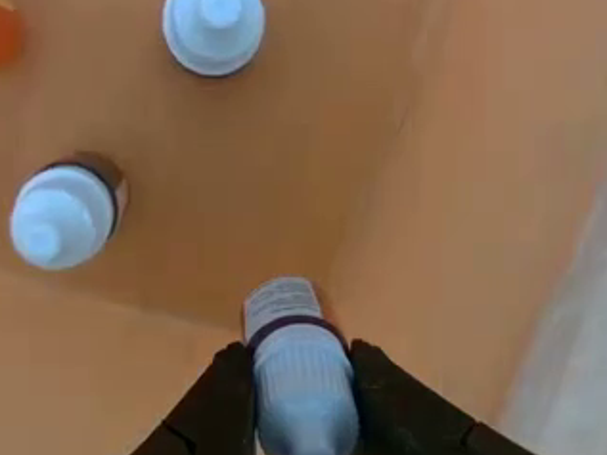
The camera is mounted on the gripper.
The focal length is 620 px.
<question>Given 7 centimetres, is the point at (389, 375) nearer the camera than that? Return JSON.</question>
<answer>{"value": false}</answer>
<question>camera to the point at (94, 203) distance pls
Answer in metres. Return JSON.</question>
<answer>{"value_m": 0.111}</answer>
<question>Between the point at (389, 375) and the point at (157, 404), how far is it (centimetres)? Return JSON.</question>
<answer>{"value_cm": 8.3}</answer>
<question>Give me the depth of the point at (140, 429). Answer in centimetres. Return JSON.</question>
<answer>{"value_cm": 15.5}</answer>
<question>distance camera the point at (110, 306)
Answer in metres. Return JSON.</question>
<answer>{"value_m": 0.146}</answer>
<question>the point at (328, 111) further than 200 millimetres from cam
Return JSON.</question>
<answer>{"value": false}</answer>
